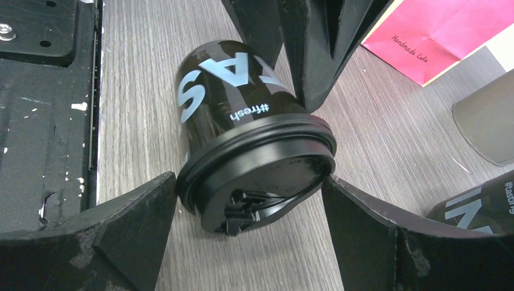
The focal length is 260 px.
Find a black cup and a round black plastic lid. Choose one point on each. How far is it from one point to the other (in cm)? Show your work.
Black cup: at (257, 145), depth: about 11.0 cm
Round black plastic lid: at (259, 170), depth: about 11.0 cm
Offset in the image plane: about 1.0 cm
Depth offset = 11.0 - 11.0 = 0.0 cm
Total distance = sqrt(offset in the image plane^2 + depth offset^2) = sqrt(1.0^2 + 0.0^2) = 1.0 cm
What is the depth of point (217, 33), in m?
0.259
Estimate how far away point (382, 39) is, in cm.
33.4
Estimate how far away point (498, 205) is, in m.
0.181
